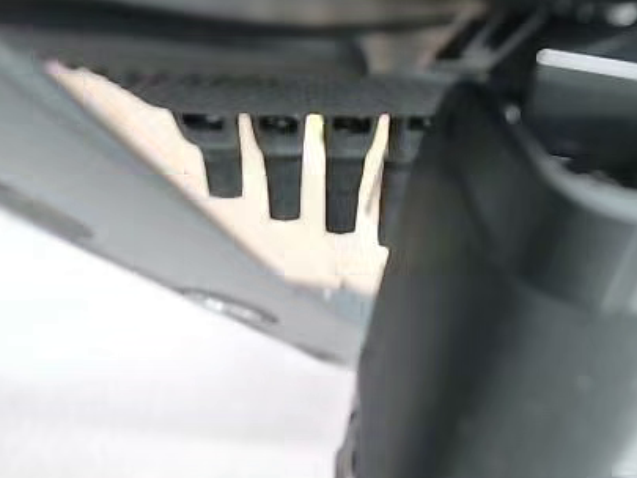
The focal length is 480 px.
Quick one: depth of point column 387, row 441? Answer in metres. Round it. 0.08 metres
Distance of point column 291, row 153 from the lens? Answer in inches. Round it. 4 inches
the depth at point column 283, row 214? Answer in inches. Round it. 6 inches
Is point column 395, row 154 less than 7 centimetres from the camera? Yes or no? No
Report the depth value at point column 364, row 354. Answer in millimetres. 82 millimetres
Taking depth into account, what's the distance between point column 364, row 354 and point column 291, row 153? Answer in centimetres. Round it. 5 centimetres
